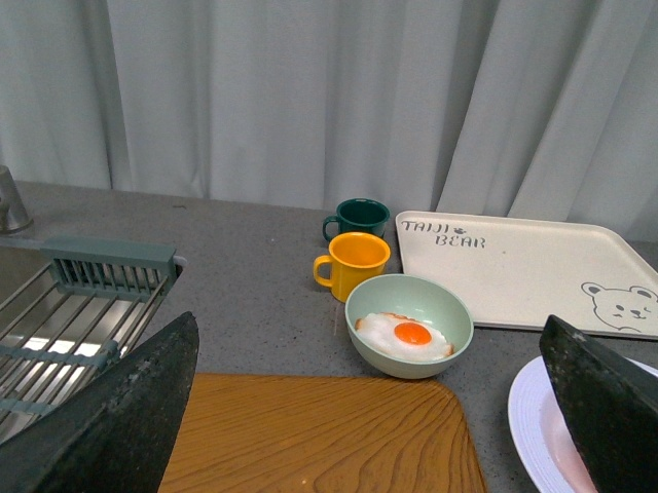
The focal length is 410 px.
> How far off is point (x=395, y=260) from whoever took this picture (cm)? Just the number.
60.9
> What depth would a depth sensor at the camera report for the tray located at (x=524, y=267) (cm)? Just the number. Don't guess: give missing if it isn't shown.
61.1
